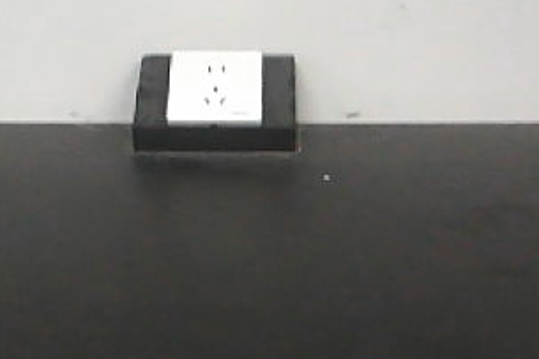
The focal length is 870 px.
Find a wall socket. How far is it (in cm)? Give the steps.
Pixel: (214, 84)
Endpoints: (168, 88), (262, 88)
Apparent size = 262 - 168 = 94 px
Real size ≈ 8.5 cm
Distance from the camera = focal length × real size / apparent size = 870 × 8.5 / 94 = 78.7 cm
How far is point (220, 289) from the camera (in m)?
0.544
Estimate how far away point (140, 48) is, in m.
0.833
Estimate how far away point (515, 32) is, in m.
0.818
